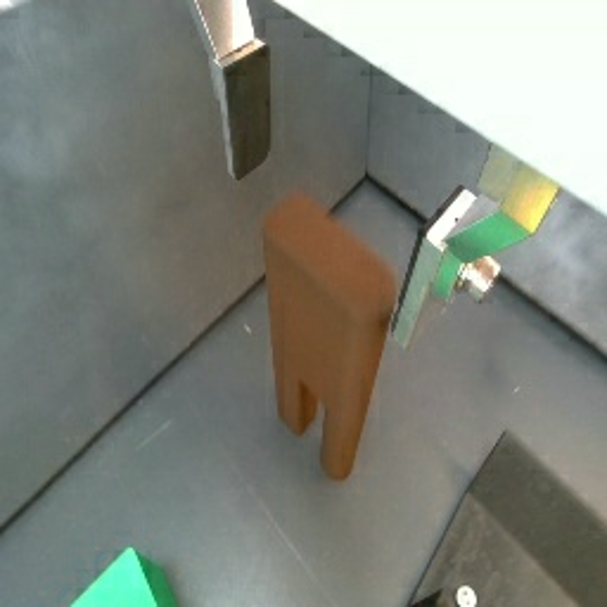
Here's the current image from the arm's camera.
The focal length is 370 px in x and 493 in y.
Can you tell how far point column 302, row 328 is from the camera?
179 mm
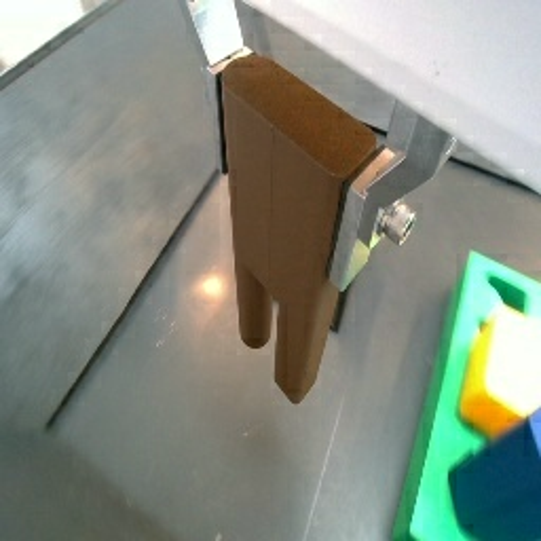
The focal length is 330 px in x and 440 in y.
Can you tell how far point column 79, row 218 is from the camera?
358 mm
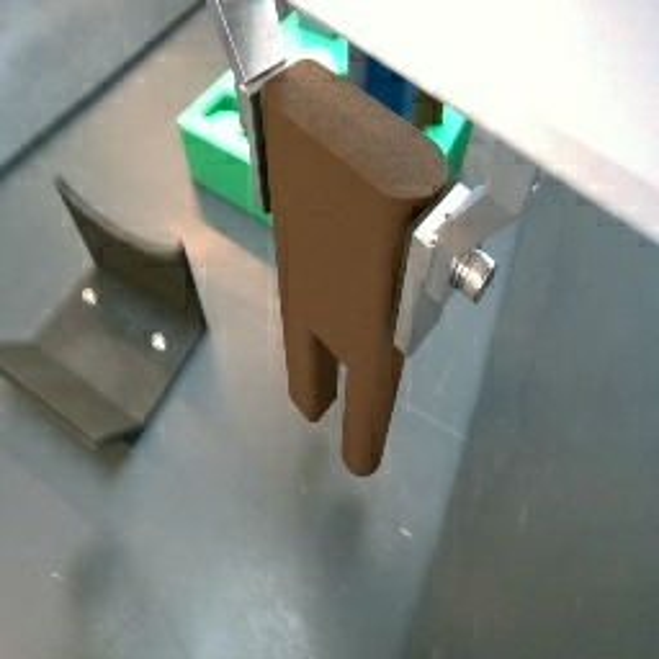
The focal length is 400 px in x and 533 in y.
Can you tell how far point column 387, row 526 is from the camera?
260 mm
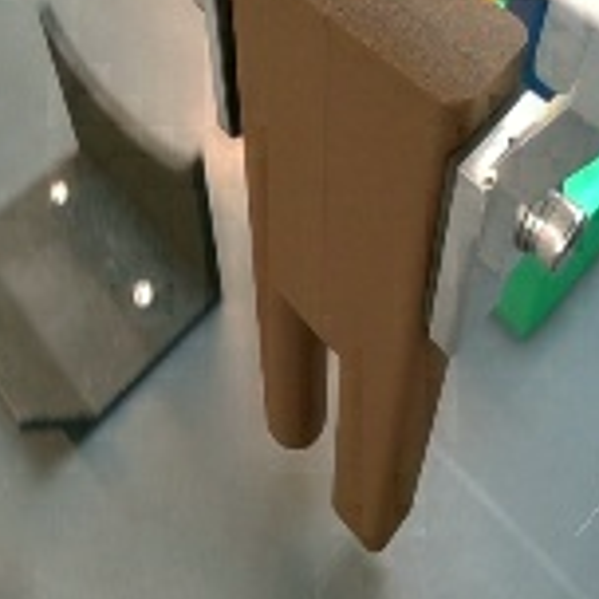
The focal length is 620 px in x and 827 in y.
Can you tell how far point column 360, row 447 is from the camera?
176 mm
